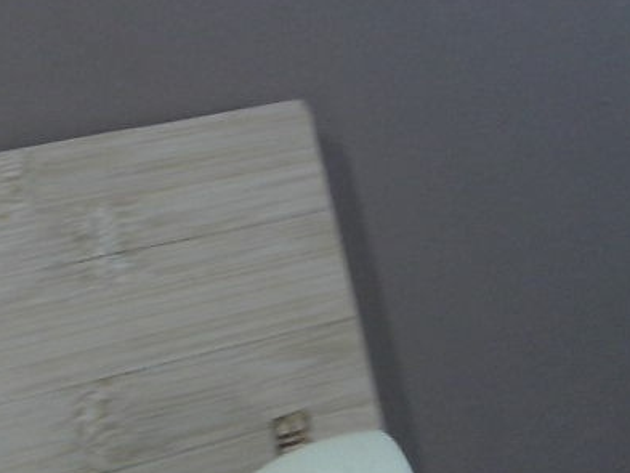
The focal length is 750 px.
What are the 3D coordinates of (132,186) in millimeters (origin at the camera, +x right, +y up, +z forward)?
(-50, 13, 201)

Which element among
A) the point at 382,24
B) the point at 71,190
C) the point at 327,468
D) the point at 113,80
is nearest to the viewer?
the point at 327,468

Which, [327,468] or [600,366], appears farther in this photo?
[600,366]

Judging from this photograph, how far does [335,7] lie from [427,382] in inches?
4.75

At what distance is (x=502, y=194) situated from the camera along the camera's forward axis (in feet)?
0.779

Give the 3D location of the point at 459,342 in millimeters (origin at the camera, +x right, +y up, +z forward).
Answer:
(43, -32, 225)

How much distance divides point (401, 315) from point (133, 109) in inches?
3.94

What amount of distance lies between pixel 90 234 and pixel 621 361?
0.164 metres

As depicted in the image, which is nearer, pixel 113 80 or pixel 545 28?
pixel 113 80

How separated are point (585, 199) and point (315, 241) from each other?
3.76 inches

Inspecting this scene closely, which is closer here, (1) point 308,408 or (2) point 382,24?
(1) point 308,408

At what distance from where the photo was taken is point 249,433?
0.193 metres

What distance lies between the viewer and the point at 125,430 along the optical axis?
0.615ft

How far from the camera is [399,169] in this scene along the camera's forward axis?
232mm

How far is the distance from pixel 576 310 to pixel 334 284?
82mm

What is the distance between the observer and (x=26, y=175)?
0.196 meters

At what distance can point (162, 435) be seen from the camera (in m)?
0.189

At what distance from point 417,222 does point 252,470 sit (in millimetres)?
88

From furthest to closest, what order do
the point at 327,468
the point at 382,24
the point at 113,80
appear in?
the point at 382,24 > the point at 113,80 > the point at 327,468

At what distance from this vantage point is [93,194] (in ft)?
0.651

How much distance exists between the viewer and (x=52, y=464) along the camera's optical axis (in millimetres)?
183

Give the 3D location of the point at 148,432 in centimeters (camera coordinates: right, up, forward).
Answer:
(-4.2, -4.9, 18.8)

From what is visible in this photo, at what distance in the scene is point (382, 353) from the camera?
0.219 meters
